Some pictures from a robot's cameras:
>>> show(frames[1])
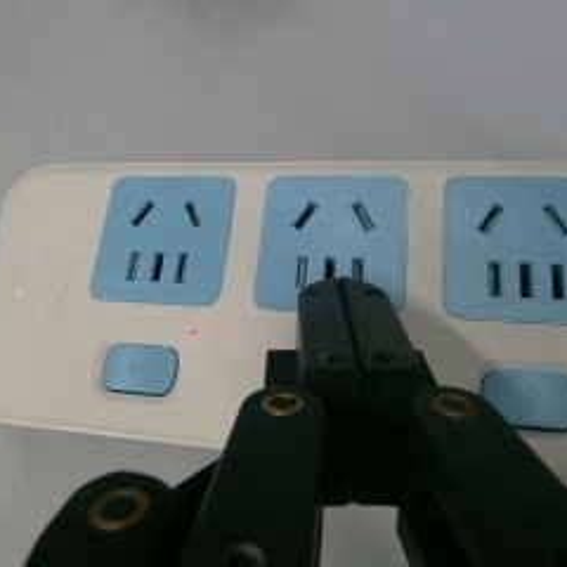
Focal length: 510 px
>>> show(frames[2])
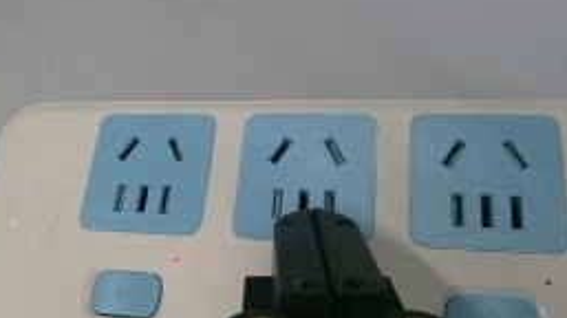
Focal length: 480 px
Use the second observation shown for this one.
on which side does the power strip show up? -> left
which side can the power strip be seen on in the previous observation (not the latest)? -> left
